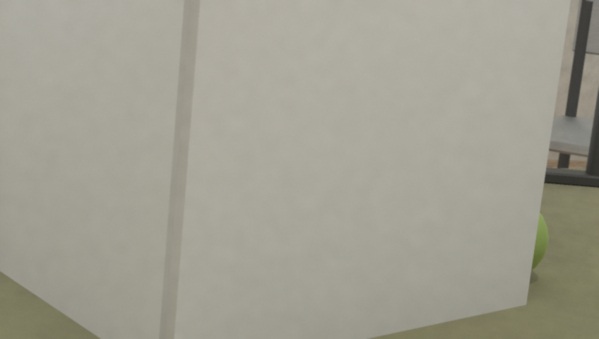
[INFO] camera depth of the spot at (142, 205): 22.1 in
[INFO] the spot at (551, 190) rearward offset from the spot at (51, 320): 19.4 in
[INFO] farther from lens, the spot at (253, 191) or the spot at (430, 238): the spot at (430, 238)
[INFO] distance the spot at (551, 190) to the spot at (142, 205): 25.5 in
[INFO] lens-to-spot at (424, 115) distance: 24.9 in
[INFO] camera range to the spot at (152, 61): 21.5 in
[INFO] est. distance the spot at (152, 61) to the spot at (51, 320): 6.8 in
